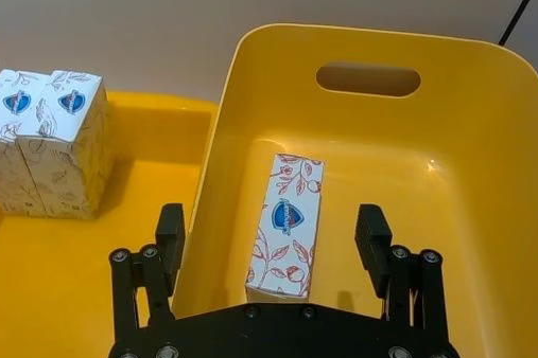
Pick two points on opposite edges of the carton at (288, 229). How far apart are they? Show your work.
Real size ≈ 3.6 cm
Endpoints: (258, 225), (317, 233)
Apparent size = √((317 − 258)² + (233 − 225)²) = 60 px
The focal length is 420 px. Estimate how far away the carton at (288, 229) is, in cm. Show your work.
Depth = focal length × real size / apparent size = 420 × 3.6 / 60 = 25.2 cm
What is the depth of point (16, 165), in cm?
26.8
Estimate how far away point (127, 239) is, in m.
0.315
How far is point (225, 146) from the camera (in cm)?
26.8
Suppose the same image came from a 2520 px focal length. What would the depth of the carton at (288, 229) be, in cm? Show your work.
Depth = focal length × real size / apparent size = 2520 × 3.6 / 60 = 151.2 cm
